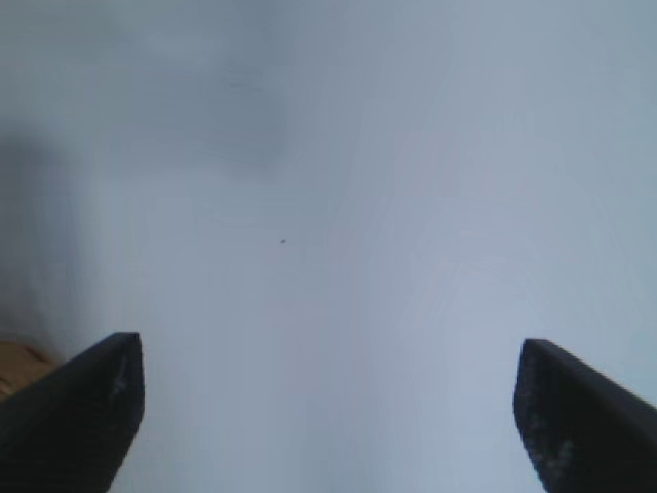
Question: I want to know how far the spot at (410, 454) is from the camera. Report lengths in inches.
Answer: 12.7 in

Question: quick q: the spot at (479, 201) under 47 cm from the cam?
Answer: yes

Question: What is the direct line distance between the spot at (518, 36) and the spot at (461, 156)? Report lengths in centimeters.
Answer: 7.3 cm

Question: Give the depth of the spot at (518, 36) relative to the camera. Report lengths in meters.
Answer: 0.294 m

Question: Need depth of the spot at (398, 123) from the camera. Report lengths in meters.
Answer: 0.294 m

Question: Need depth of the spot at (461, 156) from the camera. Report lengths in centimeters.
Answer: 30.0 cm

